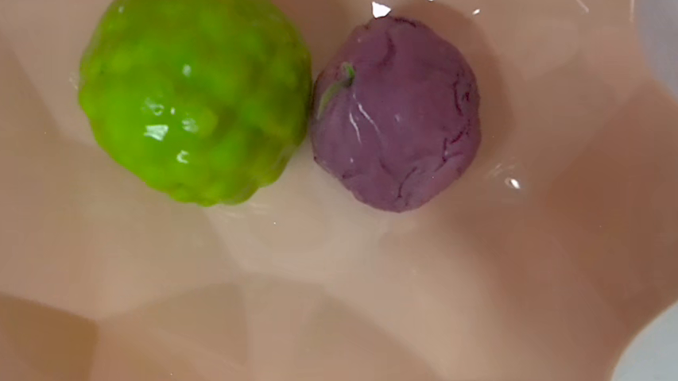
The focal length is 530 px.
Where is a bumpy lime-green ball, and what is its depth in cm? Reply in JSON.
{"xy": [198, 61], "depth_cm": 14.9}
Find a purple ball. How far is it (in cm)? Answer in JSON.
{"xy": [399, 101], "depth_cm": 15.9}
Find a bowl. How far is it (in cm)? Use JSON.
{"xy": [319, 359], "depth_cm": 19.6}
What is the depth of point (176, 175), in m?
0.161
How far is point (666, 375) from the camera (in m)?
0.200
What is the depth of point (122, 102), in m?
0.154
